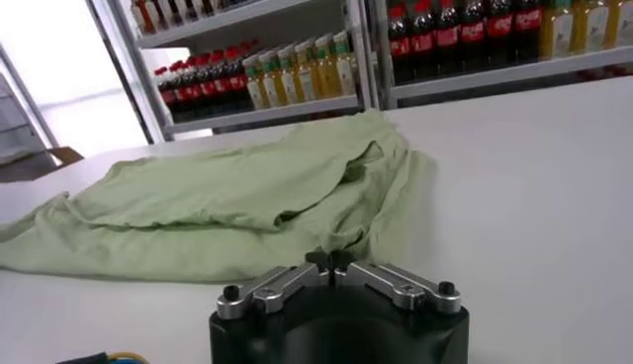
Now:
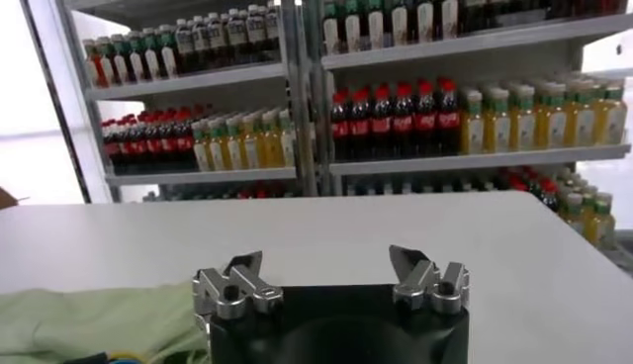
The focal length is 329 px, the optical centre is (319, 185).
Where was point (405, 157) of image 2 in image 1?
[474, 71]
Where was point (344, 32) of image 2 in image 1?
out of view
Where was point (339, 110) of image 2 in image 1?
[399, 25]
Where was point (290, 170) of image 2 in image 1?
[348, 99]
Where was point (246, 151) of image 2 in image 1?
[301, 83]
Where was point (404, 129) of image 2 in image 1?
[474, 37]
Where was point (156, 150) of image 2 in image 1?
[210, 93]
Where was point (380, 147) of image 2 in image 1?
[446, 63]
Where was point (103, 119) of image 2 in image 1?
[152, 69]
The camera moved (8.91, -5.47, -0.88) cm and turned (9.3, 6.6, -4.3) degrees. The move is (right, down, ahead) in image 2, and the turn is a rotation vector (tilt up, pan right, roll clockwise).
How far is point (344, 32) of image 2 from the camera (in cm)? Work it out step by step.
In image 1: out of view, so can't triangulate
Estimated depth ≈ 107.8 cm
